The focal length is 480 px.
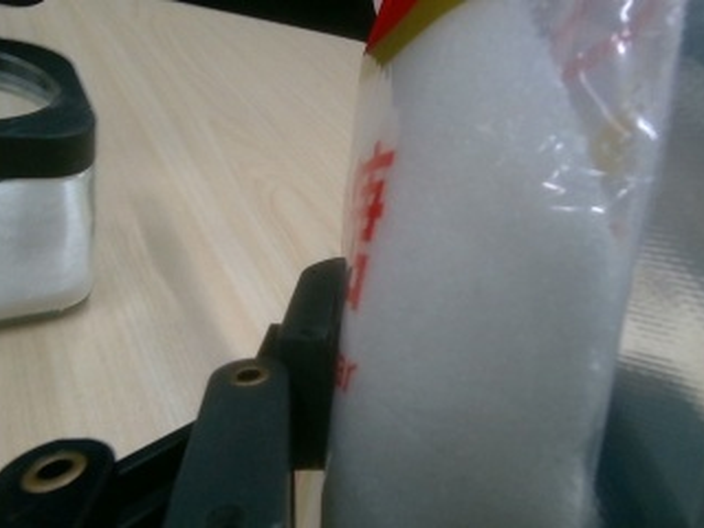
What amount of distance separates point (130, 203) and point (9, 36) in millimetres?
209

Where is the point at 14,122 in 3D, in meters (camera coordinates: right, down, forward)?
(-0.100, -0.042, 0.144)

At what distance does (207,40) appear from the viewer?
1.611 ft

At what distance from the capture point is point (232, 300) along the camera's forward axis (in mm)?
236

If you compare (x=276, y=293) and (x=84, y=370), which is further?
(x=276, y=293)

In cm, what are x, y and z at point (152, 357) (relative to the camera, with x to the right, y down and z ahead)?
(-8.0, 3.8, 19.7)

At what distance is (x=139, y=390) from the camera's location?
0.18 m

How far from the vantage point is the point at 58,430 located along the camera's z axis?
0.538ft

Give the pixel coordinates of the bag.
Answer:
(504,273)

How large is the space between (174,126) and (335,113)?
0.545 ft

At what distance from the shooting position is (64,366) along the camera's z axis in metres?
0.18

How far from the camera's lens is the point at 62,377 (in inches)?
7.01

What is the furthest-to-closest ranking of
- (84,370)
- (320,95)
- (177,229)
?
(320,95)
(177,229)
(84,370)

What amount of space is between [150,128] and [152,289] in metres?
0.16

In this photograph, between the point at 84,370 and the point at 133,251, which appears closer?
the point at 84,370

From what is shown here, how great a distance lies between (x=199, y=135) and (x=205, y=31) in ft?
0.74

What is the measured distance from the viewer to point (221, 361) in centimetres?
20.5

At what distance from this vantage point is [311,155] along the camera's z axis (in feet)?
1.25
